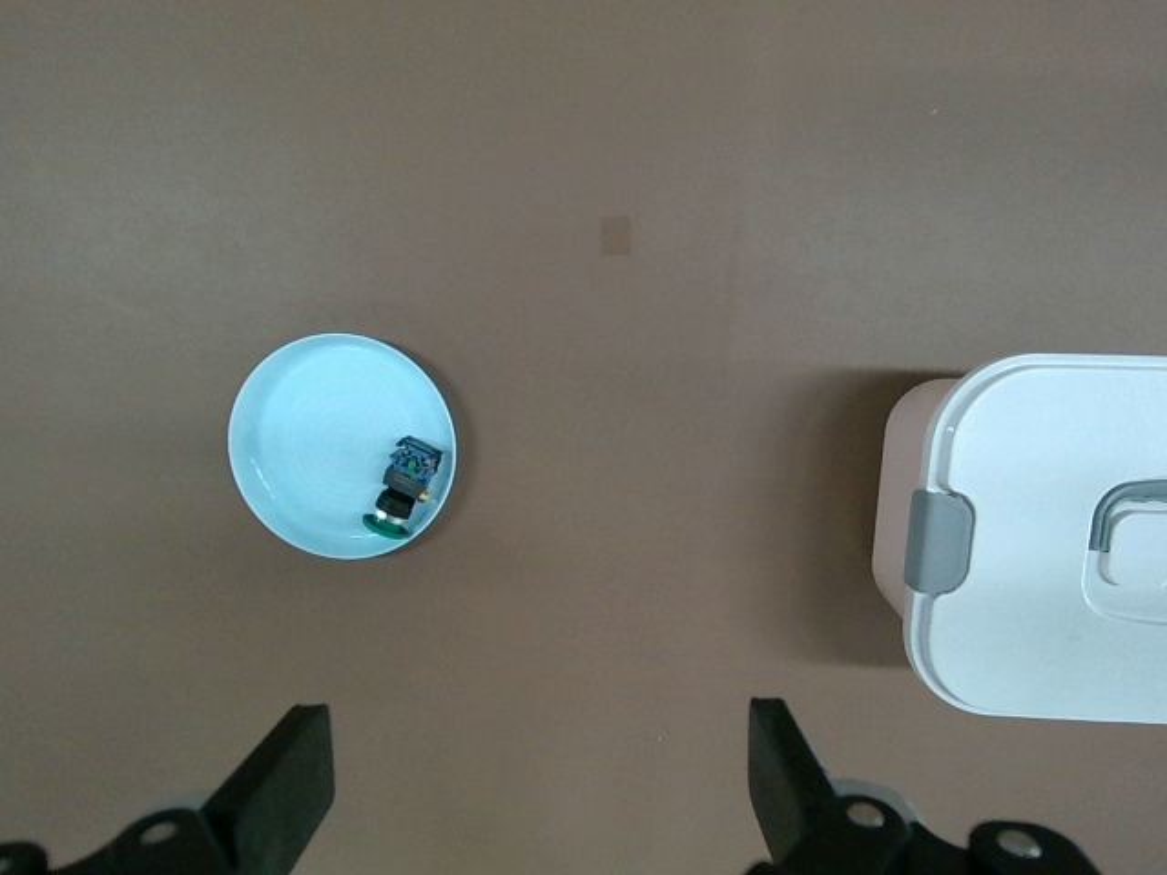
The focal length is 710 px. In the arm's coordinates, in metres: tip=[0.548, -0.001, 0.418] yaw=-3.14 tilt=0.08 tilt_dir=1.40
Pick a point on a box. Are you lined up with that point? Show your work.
Box: pixel (1040, 547)
Going straight down, the gripper lands at: (583, 436)
Offset right in the image ≈ 0.288 m
Offset up in the image ≈ -0.051 m
Image right, in the arm's axes = (cos(yaw), sin(yaw)) = (cos(-3.14), sin(-3.14)) = (-1.000, -0.002)
Image up, in the arm's axes = (-sin(yaw), cos(yaw)) = (0.002, -1.000)
Move = offset right × image right + offset up × image up = 0.288 × (-1.000, -0.002) + (-0.051) × (0.002, -1.000) = (-0.288, 0.050) m
Goal = tip + move = (0.548, -0.001) + (-0.288, 0.050) = (0.260, 0.049) m
Distance to move = √((-0.288)² + 0.050²) = 0.292 m
Lined up (within 0.02 m)? 0.292 ≥ 0.02, so no
